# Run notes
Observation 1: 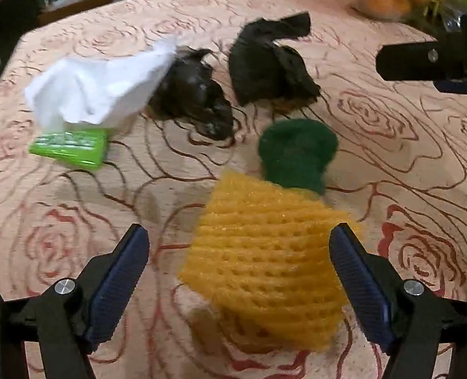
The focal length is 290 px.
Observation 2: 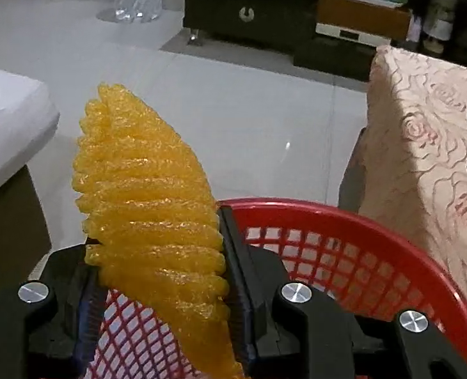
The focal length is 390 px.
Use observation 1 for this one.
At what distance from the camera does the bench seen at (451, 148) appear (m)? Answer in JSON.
{"estimate_m": 0.198}
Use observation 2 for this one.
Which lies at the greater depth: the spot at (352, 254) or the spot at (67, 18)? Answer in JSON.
{"estimate": "spot at (67, 18)"}
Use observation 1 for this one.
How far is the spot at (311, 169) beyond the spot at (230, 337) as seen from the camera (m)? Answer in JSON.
{"estimate_m": 0.024}
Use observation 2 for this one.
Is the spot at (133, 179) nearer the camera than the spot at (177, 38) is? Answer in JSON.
{"estimate": true}
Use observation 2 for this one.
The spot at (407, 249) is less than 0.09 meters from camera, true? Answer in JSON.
{"estimate": false}
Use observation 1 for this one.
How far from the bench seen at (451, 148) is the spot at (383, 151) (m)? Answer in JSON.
{"estimate_m": 0.074}
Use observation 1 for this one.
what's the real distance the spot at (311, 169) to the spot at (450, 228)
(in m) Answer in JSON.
{"estimate_m": 0.108}
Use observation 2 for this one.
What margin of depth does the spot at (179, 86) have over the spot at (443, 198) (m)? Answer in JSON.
{"estimate_m": 0.908}
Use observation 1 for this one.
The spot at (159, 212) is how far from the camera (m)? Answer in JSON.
{"estimate_m": 0.171}
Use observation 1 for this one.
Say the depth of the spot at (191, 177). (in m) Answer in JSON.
{"estimate_m": 0.188}
